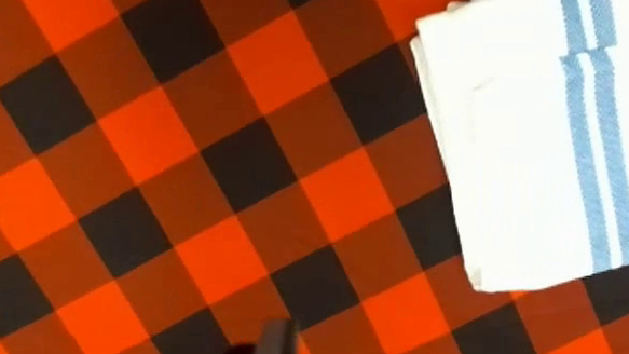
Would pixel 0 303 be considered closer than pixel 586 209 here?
No

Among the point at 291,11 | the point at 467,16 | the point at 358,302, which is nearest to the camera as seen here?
the point at 467,16

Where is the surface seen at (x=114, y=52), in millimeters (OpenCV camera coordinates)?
(-104, -64, 432)

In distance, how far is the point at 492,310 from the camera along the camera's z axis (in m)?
0.449

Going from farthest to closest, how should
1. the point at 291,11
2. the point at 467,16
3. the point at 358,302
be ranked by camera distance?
the point at 358,302, the point at 291,11, the point at 467,16

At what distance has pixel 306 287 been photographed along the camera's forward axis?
1.486 ft

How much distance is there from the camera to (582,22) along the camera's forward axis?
37.5cm

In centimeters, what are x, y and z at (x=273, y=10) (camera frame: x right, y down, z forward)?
(-2.0, -8.5, 42.2)

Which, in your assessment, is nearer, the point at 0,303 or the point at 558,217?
the point at 558,217

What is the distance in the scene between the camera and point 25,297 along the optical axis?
0.466 meters

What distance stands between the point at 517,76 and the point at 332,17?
0.101 m

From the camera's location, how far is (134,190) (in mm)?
447

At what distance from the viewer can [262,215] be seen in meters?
0.445

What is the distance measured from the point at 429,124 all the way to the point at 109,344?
0.227 meters

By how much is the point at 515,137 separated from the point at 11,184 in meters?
0.274

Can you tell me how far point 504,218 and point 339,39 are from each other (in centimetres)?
12.7

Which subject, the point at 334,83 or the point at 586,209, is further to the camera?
the point at 334,83

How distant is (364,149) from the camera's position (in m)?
0.434

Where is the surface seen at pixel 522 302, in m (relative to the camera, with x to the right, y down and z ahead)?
(0.121, 0.073, 0.447)

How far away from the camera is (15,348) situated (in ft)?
1.552

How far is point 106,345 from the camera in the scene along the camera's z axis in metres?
0.469

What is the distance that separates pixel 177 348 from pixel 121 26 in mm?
183
